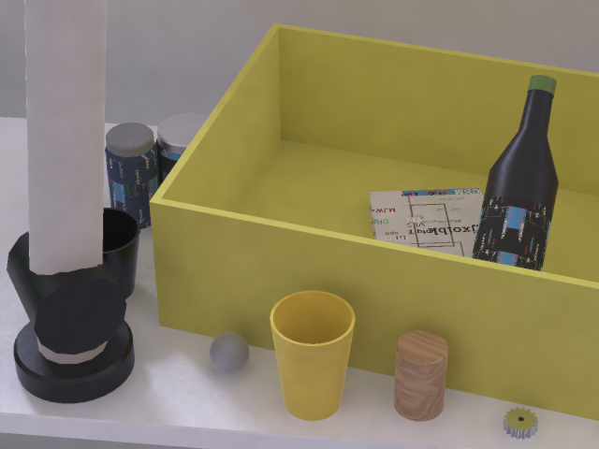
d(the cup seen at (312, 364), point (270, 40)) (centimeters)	51
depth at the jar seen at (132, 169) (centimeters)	165
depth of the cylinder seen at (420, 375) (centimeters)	141
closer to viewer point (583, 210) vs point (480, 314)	point (480, 314)
